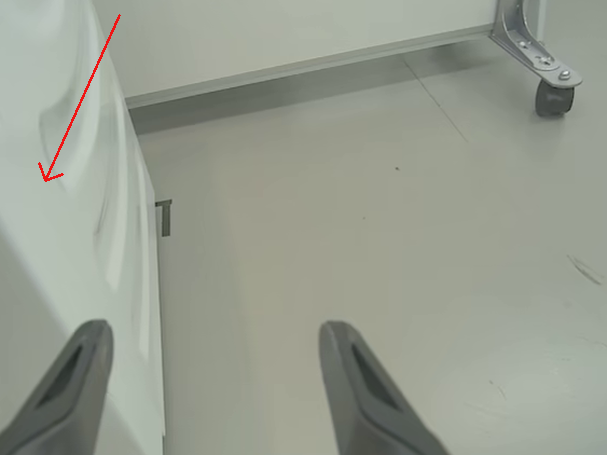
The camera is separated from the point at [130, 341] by 17.2 in.
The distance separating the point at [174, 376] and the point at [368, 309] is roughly 9.0 in.
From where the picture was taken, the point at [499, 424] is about 19.2 in away.
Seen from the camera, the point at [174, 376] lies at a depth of 21.5 in.
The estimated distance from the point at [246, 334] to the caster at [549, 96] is 22.0 in.
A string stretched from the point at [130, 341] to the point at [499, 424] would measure 13.3 in.
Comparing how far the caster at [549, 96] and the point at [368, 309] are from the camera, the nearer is the point at [368, 309].
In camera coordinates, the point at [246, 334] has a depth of 23.2 in.
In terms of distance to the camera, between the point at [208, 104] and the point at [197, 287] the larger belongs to the point at [208, 104].
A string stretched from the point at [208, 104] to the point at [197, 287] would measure 18.9 in.
